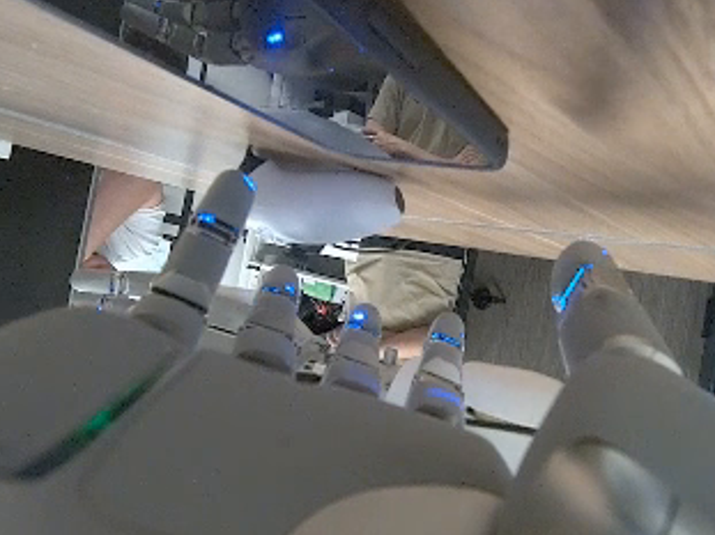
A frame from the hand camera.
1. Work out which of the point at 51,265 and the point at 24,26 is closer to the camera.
the point at 24,26
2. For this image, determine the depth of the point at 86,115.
approximately 35.3 cm
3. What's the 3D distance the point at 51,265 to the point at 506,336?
approximately 171.6 cm
